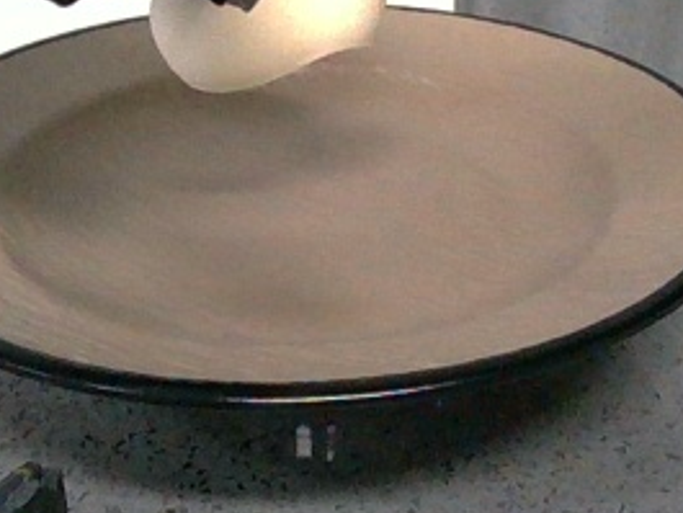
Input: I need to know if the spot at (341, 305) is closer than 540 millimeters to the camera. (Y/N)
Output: Y
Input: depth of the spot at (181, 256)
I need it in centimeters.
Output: 28.7 centimeters
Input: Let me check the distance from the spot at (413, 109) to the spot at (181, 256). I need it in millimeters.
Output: 97 millimeters
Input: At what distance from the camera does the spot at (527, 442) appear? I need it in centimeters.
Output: 23.7 centimeters
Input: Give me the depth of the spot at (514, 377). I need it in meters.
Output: 0.188 meters
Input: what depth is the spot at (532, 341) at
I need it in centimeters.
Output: 19.5 centimeters
